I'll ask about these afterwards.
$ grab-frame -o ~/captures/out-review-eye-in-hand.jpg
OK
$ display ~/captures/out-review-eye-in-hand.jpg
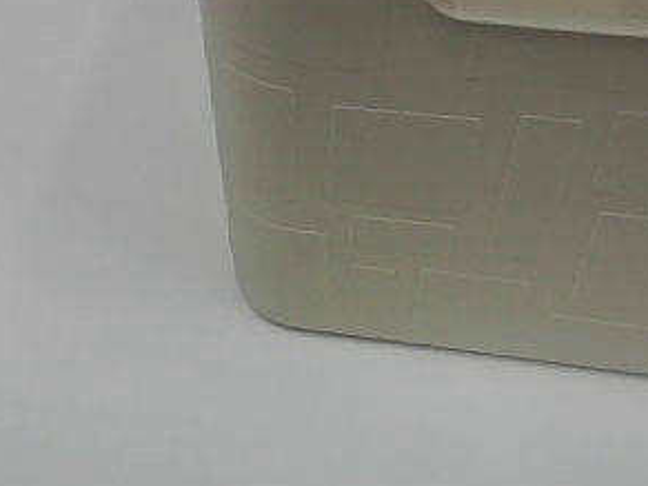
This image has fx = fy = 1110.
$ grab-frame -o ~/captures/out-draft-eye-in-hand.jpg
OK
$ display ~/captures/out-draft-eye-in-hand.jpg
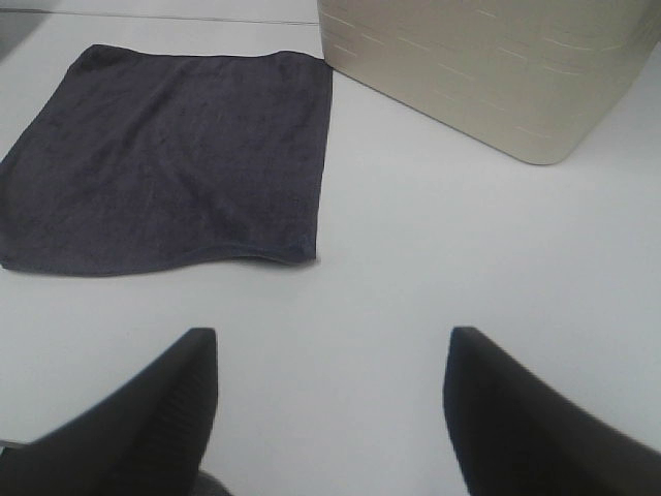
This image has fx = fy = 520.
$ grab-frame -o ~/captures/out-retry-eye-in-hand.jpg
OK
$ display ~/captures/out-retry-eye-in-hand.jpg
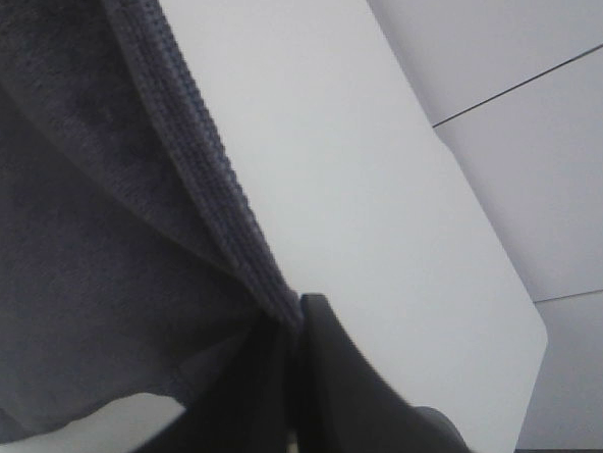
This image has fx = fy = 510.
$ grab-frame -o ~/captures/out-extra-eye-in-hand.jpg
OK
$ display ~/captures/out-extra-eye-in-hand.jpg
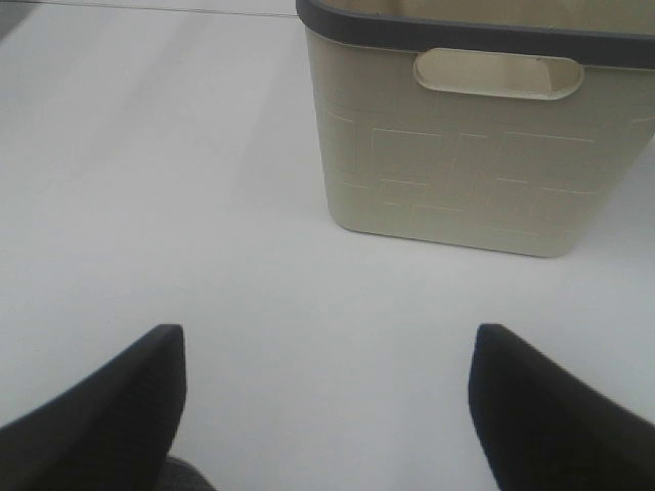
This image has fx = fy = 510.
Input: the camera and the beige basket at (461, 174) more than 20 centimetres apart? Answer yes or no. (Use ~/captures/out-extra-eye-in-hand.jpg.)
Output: yes
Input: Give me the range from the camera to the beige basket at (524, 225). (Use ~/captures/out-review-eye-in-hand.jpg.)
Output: about 38.0 centimetres
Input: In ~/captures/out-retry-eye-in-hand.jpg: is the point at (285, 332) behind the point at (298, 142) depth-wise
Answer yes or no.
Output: no
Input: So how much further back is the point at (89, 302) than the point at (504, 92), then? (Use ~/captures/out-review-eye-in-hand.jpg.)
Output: about 13.2 centimetres
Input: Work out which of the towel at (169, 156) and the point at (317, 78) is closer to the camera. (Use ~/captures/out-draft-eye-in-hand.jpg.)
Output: the towel at (169, 156)
